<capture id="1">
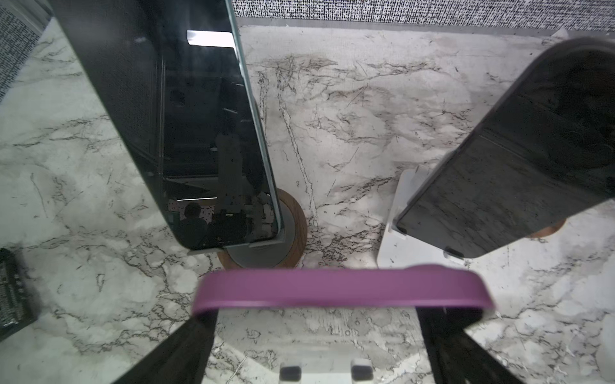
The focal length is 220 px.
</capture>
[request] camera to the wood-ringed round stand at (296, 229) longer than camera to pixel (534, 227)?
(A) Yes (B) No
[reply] A
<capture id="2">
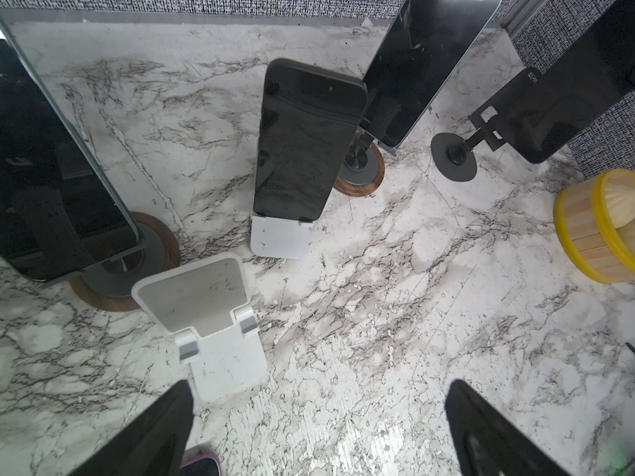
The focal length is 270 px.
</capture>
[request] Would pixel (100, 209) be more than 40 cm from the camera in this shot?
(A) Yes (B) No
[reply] B
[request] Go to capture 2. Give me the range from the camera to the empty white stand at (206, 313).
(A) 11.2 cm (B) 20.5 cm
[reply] B
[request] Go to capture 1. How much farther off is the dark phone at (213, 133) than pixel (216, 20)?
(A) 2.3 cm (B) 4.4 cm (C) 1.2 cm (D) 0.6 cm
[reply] A
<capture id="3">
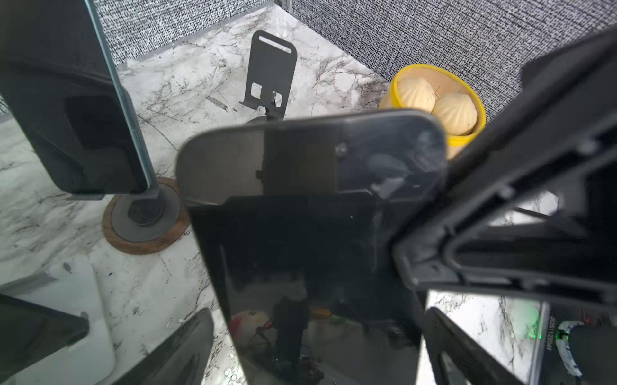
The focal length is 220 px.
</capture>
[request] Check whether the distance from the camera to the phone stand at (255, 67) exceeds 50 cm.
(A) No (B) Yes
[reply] A
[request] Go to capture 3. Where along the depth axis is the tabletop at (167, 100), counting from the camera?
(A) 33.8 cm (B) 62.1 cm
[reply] A
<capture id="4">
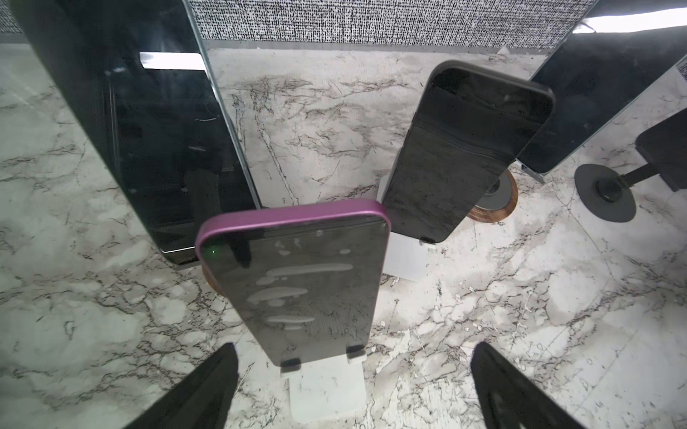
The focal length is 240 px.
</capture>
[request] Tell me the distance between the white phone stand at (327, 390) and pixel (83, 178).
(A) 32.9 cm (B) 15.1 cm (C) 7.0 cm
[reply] A
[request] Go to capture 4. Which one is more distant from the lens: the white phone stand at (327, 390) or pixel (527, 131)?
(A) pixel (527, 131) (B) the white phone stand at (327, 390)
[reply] B
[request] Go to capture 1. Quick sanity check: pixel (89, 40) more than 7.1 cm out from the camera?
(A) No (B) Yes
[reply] B
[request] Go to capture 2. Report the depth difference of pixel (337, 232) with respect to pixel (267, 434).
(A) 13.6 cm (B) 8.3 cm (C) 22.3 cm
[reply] B
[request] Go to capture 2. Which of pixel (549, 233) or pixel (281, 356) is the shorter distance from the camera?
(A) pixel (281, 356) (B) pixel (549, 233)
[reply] A
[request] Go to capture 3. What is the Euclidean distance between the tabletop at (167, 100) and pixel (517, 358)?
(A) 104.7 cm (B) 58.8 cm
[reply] B
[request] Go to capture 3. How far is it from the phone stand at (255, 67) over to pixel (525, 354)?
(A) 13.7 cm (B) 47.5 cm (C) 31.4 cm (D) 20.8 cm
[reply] B
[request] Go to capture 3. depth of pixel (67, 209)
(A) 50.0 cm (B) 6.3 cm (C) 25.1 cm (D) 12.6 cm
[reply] C
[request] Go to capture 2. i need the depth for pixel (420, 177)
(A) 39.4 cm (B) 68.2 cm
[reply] A
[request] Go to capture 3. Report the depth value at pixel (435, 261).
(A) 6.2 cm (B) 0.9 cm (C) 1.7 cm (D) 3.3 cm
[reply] A
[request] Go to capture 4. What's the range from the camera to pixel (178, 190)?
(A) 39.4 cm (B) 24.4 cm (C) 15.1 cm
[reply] C
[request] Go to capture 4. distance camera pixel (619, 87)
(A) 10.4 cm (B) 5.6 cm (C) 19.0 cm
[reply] C
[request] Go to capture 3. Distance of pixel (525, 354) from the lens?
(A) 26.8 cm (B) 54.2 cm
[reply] A
